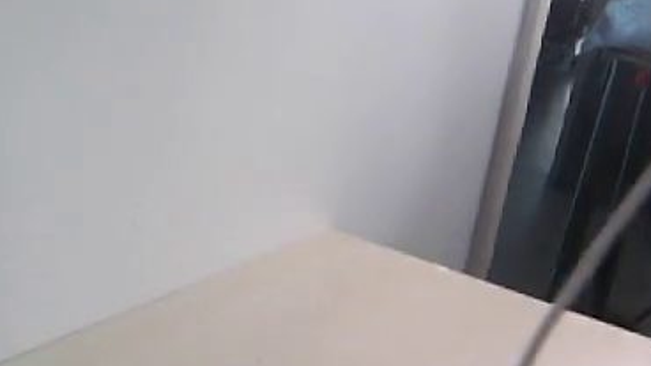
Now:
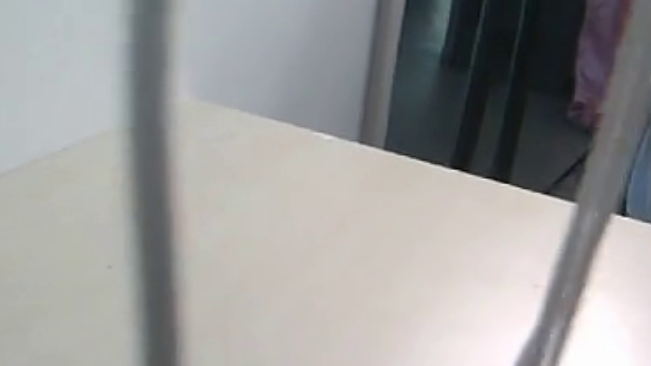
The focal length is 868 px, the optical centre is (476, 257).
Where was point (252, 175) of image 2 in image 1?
[375, 302]
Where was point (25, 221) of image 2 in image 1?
[192, 335]
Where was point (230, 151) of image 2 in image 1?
[358, 278]
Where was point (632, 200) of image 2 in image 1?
out of view
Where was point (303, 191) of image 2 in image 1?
[418, 319]
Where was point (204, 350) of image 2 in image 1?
out of view
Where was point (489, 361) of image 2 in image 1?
out of view
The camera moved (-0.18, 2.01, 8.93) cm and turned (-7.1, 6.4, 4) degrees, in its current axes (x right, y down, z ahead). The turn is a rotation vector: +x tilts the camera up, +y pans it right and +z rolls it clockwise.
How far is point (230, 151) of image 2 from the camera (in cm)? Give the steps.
In image 1: (358, 278)
Lens distortion: small
Without the rotation = (358, 278) rotated by (7.1, -6.4, -4) degrees = (255, 181)
Parallax in y = 181 - 151 = 30 px
Pixels from centre = 181 - 257 = -76 px
Depth = (focal length × move down - pixels from centre × move ahead) / parallax = (868 × 2.01 - (-76) × 8.93) / 30 = (1744.68 - (-678.68)) / 30 = 2423.36 / 30 = 80.8 cm
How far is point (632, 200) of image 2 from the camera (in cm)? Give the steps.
In image 1: out of view, so can't triangulate
Depth by eye ≈ 238.9 cm
